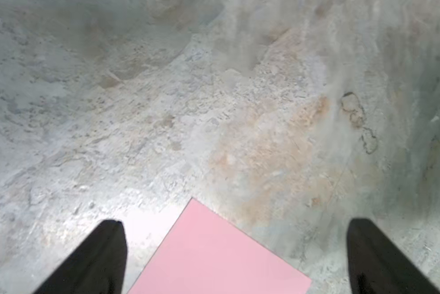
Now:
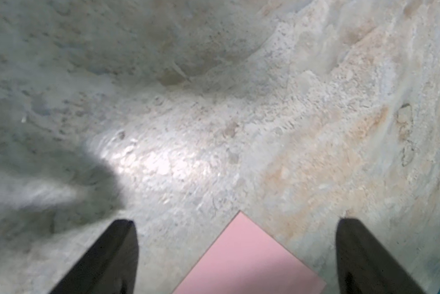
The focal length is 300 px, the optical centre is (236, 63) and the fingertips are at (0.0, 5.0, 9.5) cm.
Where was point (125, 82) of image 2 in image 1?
[72, 87]
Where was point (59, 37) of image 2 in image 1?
[21, 59]
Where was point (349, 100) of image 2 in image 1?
[281, 92]
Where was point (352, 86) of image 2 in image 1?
[281, 80]
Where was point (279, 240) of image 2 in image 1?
[240, 227]
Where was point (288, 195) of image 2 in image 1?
[240, 181]
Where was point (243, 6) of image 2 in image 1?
[158, 25]
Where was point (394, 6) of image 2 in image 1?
[303, 9]
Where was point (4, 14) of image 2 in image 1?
out of view
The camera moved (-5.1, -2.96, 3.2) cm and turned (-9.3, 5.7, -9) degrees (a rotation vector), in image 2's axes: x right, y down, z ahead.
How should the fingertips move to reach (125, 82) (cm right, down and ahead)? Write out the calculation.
Match in image 1: (72, 87)
Lens distortion: small
Without the rotation = (72, 87) rotated by (9.3, -5.7, 9) degrees = (32, 8)
Disparity in x = 32 - 125 = -93 px
Pixels from centre = 32 - 236 = -204 px
Depth = (focal length * move right - pixels from centre * move ahead) / disparity = (300 * (-5.1) - (-204) * 3.2) / (-93) = (-1530 - (-652.8)) / (-93) = -877.2 / (-93) = 9.4 cm
Right of the camera = (x - centre x) * depth / focal length = (125 - 236) * 9.4 / 300 = -3.5 cm
Down from the camera = (y - centre y) * depth / focal length = (82 - 63) * 9.4 / 300 = 0.6 cm
From the fingertips = (right, down, depth) - fingertips = (-3.5, 0.6, 9.4) - (0.0, 5.0, 9.5) = (-3.5, -4.4, -0.1) cm
Between the fingers? no
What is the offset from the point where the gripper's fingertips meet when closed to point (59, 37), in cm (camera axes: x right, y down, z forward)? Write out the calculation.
Match in image 1: (21, 59)
Lens distortion: small
Without the rotation = (21, 59) rotated by (9.3, -5.7, 9) degrees = (-27, -33)
Disparity in x = -27 - 59 = -86 px
Pixels from centre = -27 - 236 = -263 px
Depth = (focal length * move right - pixels from centre * move ahead) / disparity = (300 * (-5.1) - (-263) * 3.2) / (-86) = (-1530 - (-841.6)) / (-86) = -688.4 / (-86) = 8.0 cm
Right of the camera = (x - centre x) * depth / focal length = (59 - 236) * 8.0 / 300 = -4.7 cm
Down from the camera = (y - centre y) * depth / focal length = (37 - 63) * 8.0 / 300 = -0.7 cm
From the fingertips = (right, down, depth) - fingertips = (-4.7, -0.7, 8.0) - (0.0, 5.0, 9.5) = (-4.7, -5.7, -1.5) cm
Between the fingers? no
